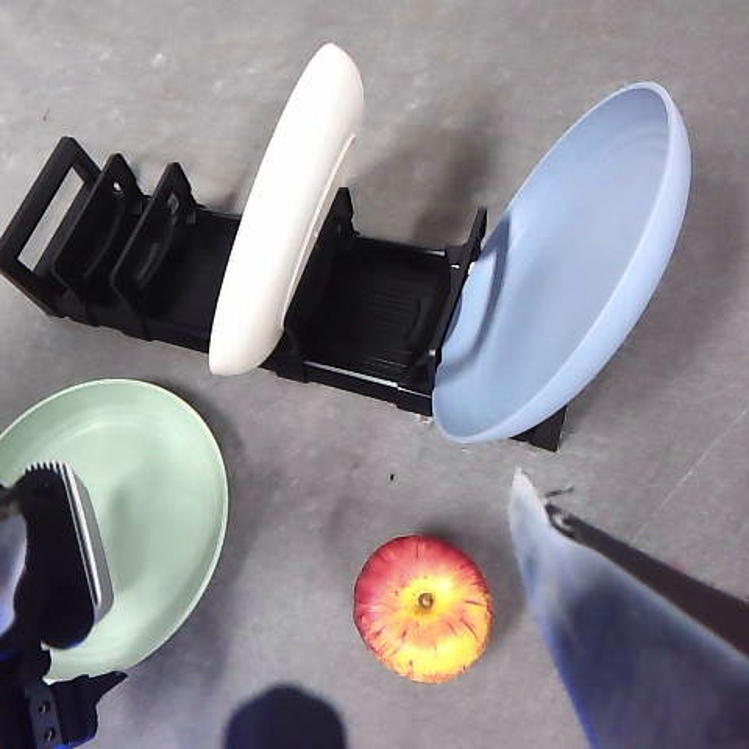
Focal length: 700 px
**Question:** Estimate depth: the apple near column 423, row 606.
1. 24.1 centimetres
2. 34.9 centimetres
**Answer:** 2. 34.9 centimetres

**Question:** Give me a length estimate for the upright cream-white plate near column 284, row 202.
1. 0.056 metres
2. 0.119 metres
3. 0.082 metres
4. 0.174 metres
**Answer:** 4. 0.174 metres

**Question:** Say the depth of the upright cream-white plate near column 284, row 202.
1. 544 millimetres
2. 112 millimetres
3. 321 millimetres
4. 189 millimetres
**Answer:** 3. 321 millimetres

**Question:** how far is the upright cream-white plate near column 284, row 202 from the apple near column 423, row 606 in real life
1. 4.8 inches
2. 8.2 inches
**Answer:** 2. 8.2 inches

